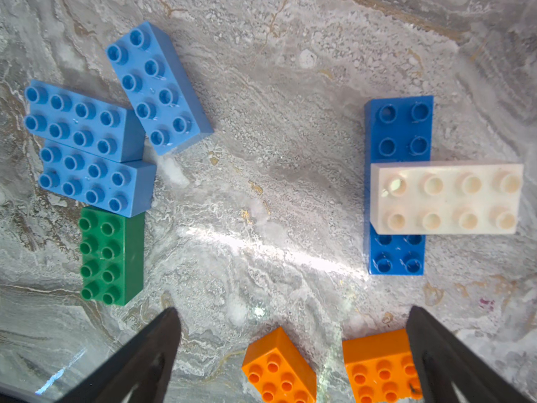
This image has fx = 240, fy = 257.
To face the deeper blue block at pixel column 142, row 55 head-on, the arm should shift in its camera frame up.
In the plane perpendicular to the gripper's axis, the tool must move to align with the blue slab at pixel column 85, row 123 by 12.8 cm left and 5.3 cm up.
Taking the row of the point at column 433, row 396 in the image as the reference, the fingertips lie above it.
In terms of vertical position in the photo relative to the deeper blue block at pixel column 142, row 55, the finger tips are further down.
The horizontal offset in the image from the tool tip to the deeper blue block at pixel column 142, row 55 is 8.6 cm left.
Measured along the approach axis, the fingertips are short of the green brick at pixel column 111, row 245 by 6.2 cm.
